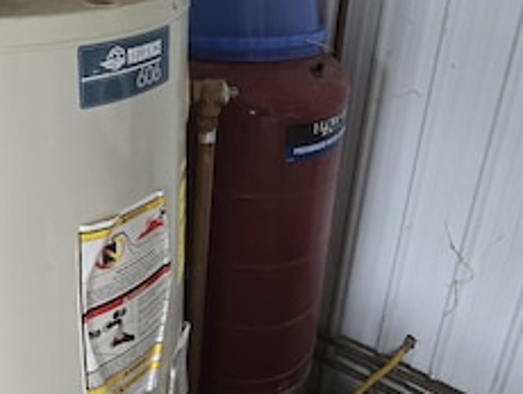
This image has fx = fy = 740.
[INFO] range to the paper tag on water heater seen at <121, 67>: 2.8 ft
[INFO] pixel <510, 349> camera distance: 5.8 ft
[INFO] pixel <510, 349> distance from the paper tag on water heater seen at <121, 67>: 4.5 ft
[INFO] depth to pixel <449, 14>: 5.4 ft
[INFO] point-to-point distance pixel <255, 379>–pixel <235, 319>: 0.6 ft
